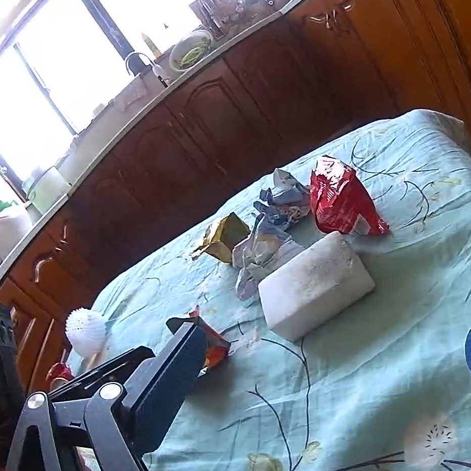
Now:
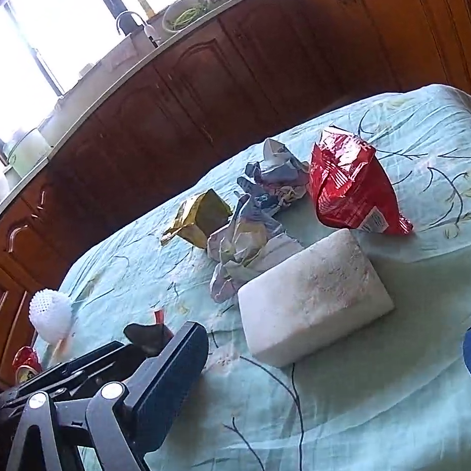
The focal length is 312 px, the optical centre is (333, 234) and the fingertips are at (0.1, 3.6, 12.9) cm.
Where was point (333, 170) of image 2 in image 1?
[325, 188]
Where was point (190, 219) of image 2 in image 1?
[216, 237]
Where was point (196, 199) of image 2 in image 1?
[220, 221]
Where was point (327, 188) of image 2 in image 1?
[321, 203]
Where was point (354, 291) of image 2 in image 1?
[342, 272]
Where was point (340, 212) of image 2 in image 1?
[334, 221]
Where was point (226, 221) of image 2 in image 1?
[246, 236]
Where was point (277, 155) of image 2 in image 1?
[285, 182]
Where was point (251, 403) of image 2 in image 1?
[270, 371]
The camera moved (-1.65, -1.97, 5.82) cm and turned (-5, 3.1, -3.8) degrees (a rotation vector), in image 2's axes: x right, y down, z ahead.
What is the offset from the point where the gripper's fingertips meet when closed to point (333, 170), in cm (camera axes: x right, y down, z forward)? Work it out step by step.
Match in image 1: (325, 188)
Lens distortion: small
With the camera's turn undone = (325, 188) rotated by (5, -3.1, 3.8) degrees = (312, 159)
Disparity in x = 312 - 333 = -21 px
Pixels from centre = 312 - 333 = -21 px
Depth = (focal length · move right - pixels from centre · move ahead) / disparity = (312 · (-1.65) - (-21) · 5.82) / (-21) = (-514.8 - (-122.22)) / (-21) = -392.58 / (-21) = 18.7 cm
Right of the camera = (x - centre x) · depth / focal length = (333 - 333) · 18.7 / 312 = 0.0 cm
Down from the camera = (y - centre y) · depth / focal length = (170 - 234) · 18.7 / 312 = -3.8 cm
From the fingertips = (right, down, depth) - fingertips = (0.0, -3.8, 18.7) - (0.1, 3.6, 12.9) = (-0.1, -7.4, 5.8) cm
Is that point where the fingertips would close? no
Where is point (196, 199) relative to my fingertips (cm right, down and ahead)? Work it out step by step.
Match in image 1: (220, 221)
Lens distortion: too large to triangulate
Estimated depth ≈ 26.0 cm
Right of the camera ≈ -12.3 cm
Down from the camera ≈ -3.2 cm
From the fingertips = (right, down, depth) - fingertips = (-12.3, -3.2, 26.0) - (0.1, 3.6, 12.9) = (-12.4, -6.8, 13.1) cm
Is that point where the fingertips would close? no
